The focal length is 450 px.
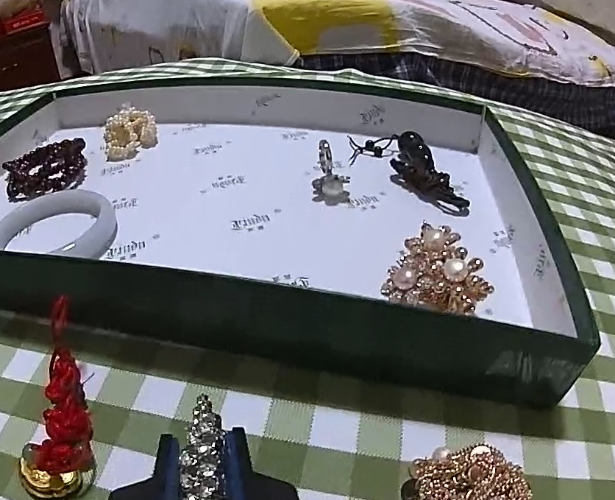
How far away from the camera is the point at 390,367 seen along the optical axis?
0.140 meters

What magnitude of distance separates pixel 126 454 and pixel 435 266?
0.420ft

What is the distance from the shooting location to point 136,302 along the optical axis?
140 millimetres

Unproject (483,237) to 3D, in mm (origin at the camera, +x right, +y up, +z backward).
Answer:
(90, 9, -217)

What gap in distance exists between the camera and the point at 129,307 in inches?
5.65

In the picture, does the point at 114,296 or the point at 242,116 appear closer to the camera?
the point at 114,296

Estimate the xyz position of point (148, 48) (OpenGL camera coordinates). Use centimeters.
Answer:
(-31.3, 45.3, -87.1)

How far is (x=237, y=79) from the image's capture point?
30.0cm

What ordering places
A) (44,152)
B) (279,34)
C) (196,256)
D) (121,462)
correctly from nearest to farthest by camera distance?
(121,462) → (196,256) → (44,152) → (279,34)

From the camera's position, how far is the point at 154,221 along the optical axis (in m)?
0.214

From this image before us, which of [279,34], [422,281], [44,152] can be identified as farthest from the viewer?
[279,34]

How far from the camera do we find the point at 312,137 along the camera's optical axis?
29.7cm

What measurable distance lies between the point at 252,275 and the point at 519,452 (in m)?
0.122

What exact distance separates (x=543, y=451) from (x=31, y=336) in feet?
0.639

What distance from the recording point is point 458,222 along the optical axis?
0.225 m

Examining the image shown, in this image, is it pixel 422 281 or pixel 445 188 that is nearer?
pixel 422 281

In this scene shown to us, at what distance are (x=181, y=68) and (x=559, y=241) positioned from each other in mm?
442

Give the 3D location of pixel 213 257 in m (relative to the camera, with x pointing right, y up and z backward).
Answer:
(-0.040, -0.003, -0.192)

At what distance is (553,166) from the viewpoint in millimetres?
313

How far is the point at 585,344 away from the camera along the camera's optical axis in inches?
4.61

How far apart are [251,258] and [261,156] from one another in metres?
0.101

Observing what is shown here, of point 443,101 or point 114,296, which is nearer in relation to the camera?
point 114,296

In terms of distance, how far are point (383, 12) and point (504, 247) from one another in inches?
19.99
